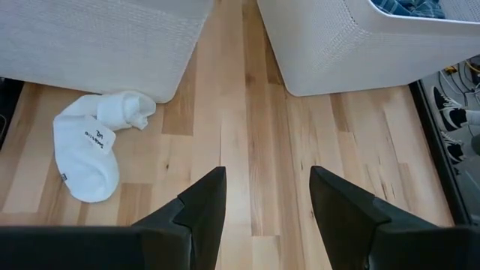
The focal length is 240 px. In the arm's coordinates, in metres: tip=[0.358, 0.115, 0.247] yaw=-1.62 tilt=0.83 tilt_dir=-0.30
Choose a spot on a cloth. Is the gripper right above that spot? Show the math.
Cloth: pixel (87, 165)
Where the gripper would land: (203, 225)
Gap right in the picture ≈ -0.152 m
Gap up in the picture ≈ 0.067 m
Picture right, in the arm's axes = (cos(yaw), sin(yaw)) = (cos(-1.62), sin(-1.62)) = (-0.049, -0.999)
Picture up, in the arm's axes = (-sin(yaw), cos(yaw)) = (0.999, -0.049)
Move = gap right × picture right + gap up × picture up = -0.152 × (-0.049, -0.999) + 0.067 × (0.999, -0.049) = (0.074, 0.149) m
Target = tip + move = (0.358, 0.115) + (0.074, 0.149) = (0.432, 0.264) m
Distance to move = √(0.074² + 0.149²) = 0.166 m
Lined up (within 0.02 m)? 0.166 ≥ 0.02, so no
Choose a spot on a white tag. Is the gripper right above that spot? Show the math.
White tag: pixel (100, 136)
Where the gripper would land: (203, 225)
Gap right in the picture ≈ -0.140 m
Gap up in the picture ≈ 0.100 m
Picture right, in the arm's axes = (cos(yaw), sin(yaw)) = (cos(-1.62), sin(-1.62)) = (-0.049, -0.999)
Picture up, in the arm's axes = (-sin(yaw), cos(yaw)) = (0.999, -0.049)
Move = gap right × picture right + gap up × picture up = -0.140 × (-0.049, -0.999) + 0.100 × (0.999, -0.049) = (0.107, 0.135) m
Target = tip + move = (0.358, 0.115) + (0.107, 0.135) = (0.465, 0.250) m
Distance to move = √(0.107² + 0.135²) = 0.172 m
Lined up (within 0.02 m)? 0.172 ≥ 0.02, so no
